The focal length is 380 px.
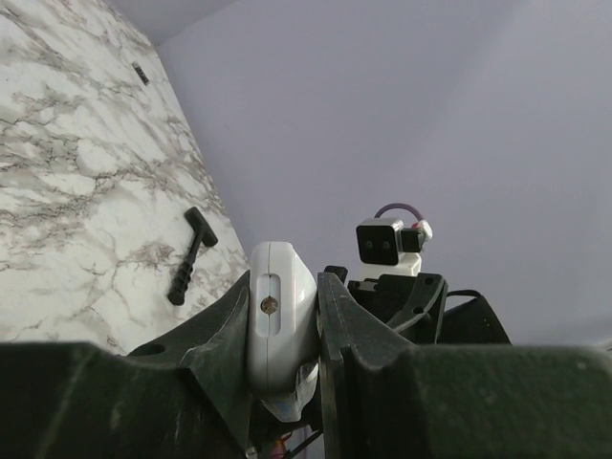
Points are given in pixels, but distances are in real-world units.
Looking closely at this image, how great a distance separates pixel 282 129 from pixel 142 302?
21.46 inches

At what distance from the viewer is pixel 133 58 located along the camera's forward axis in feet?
2.300

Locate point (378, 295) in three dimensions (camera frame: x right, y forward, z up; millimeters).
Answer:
(61, 329, -53)

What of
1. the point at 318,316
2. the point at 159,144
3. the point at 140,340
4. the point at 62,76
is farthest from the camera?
the point at 159,144

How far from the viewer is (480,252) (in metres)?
0.784

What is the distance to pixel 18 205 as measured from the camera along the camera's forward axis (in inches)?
12.21

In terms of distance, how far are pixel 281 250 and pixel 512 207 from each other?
0.786 meters

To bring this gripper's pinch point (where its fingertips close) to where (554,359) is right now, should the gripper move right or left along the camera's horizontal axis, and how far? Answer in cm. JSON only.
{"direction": "right", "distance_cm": 2.8}

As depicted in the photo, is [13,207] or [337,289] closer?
[337,289]

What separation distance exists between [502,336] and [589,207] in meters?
0.589

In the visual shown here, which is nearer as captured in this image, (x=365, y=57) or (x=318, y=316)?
(x=318, y=316)

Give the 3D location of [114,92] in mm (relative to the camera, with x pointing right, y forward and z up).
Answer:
(-295, 563, 215)

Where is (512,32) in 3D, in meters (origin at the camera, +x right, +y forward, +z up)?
(0.421, 0.766, 0.418)

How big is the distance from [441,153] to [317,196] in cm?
27.8

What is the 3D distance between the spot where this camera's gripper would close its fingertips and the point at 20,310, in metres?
0.242

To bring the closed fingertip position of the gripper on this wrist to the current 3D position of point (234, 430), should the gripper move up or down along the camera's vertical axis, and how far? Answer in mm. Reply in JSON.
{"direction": "down", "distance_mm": 28}

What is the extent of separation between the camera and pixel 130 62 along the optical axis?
67.6cm

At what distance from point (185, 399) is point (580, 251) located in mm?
905

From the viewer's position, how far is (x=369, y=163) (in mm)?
814

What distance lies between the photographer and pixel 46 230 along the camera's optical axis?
12.80 inches

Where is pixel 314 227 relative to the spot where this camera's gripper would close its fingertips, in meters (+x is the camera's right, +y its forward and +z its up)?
(0.019, 0.684, 0.034)

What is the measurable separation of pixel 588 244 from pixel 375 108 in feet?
1.704

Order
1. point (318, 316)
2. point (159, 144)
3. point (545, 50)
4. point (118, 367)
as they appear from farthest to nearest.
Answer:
point (545, 50), point (159, 144), point (318, 316), point (118, 367)

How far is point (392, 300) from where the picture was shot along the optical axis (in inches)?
12.54

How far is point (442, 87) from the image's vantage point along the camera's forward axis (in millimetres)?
788

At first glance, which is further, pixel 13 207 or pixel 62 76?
pixel 62 76

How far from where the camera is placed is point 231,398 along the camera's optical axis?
0.085 metres
